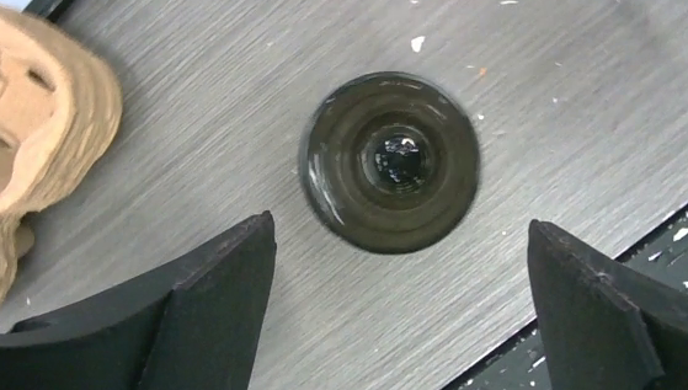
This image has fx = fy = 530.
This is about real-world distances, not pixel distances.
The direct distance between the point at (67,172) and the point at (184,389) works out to 259 mm.
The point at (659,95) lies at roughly 320 mm from the camera.
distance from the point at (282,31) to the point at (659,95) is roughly 250 mm
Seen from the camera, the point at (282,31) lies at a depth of 352 mm.
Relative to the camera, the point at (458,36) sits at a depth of 335 mm.
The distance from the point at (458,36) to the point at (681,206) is 184 mm.
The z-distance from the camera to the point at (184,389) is 95 mm.
